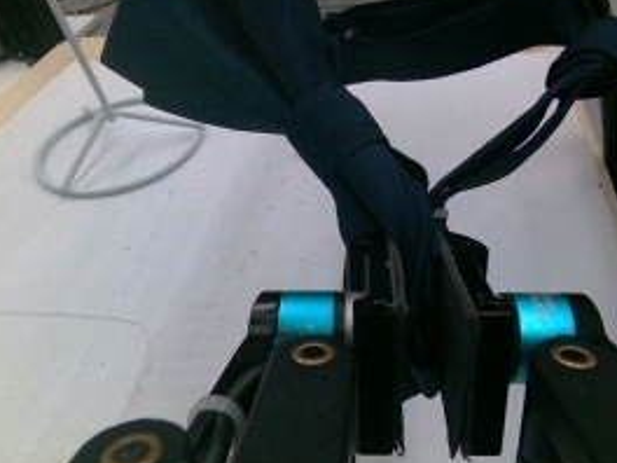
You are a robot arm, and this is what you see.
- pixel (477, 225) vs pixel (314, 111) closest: Pixel (314, 111).
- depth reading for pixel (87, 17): 228.8 cm.
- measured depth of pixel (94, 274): 33.7 cm.
